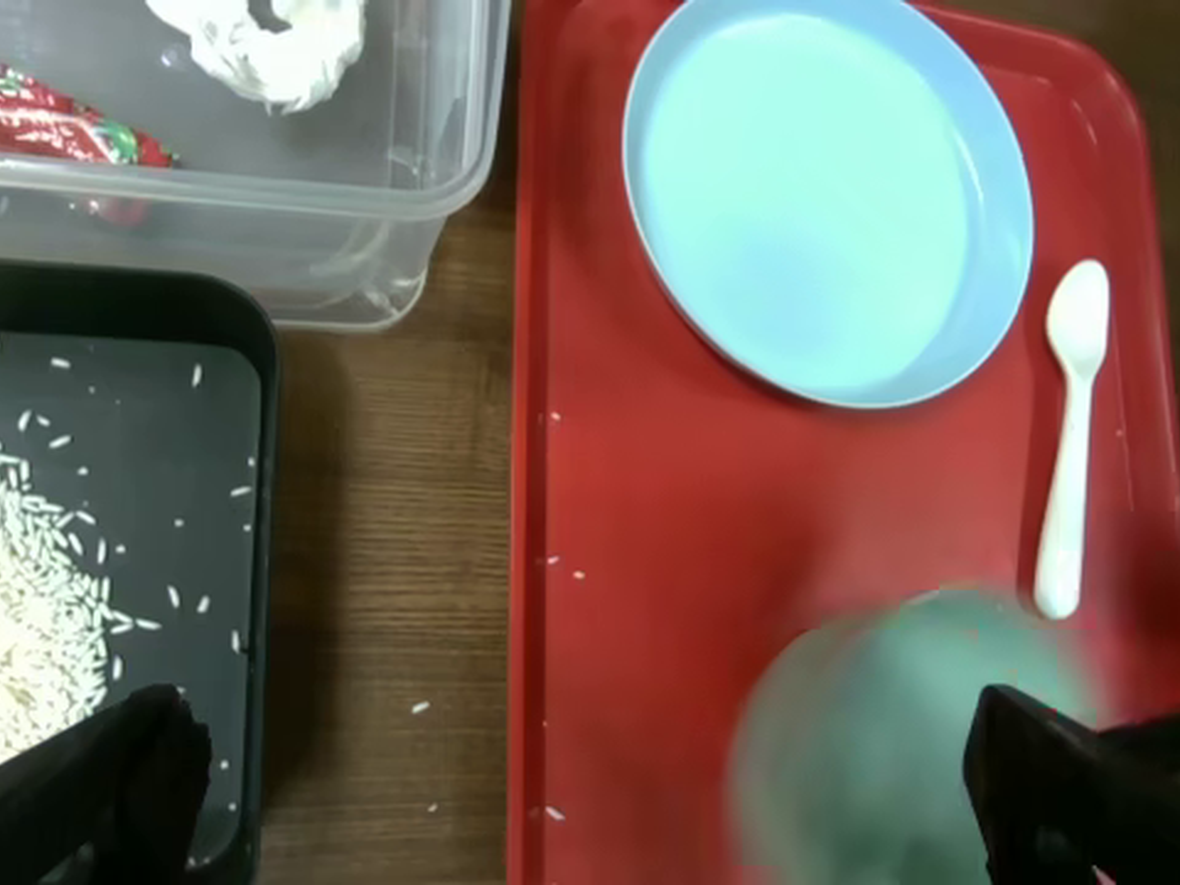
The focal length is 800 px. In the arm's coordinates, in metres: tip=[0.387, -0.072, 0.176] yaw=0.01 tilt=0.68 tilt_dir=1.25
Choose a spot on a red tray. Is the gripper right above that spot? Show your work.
Red tray: at (736, 512)
Going straight down, the gripper lands at: (442, 636)
Offset right in the image ≈ 0.109 m
Offset up in the image ≈ 0.047 m
Image right, in the arm's axes = (cos(yaw), sin(yaw)) = (cos(0.01), sin(0.01)) = (1.000, 0.010)
Image up, in the arm's axes = (-sin(yaw), cos(yaw)) = (-0.010, 1.000)
Move = offset right * image right + offset up * image up = 0.109 * (1.000, 0.010) + 0.047 * (-0.010, 1.000) = (0.109, 0.048) m
New position = tip + move = (0.387, -0.072) + (0.109, 0.048) = (0.496, -0.024) m
Length of the move = sqrt(0.109^2 + 0.048^2) = 0.119 m
Lined up (within 0.02 m)? 0.119 >= 0.02, so no
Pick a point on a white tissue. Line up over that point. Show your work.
White tissue: at (281, 70)
Going straight down, the gripper lands at: (442, 636)
Offset right in the image ≈ -0.064 m
Offset up in the image ≈ 0.185 m
Image right, in the arm's axes = (cos(yaw), sin(yaw)) = (cos(0.01), sin(0.01)) = (1.000, 0.010)
Image up, in the arm's axes = (-sin(yaw), cos(yaw)) = (-0.010, 1.000)
Move = offset right * image right + offset up * image up = -0.064 * (1.000, 0.010) + 0.185 * (-0.010, 1.000) = (-0.066, 0.184) m
New position = tip + move = (0.387, -0.072) + (-0.066, 0.184) = (0.321, 0.112) m
Length of the move = sqrt((-0.066)^2 + 0.184^2) = 0.195 m
Lined up already (within 0.02 m)? 0.195 >= 0.02, so no
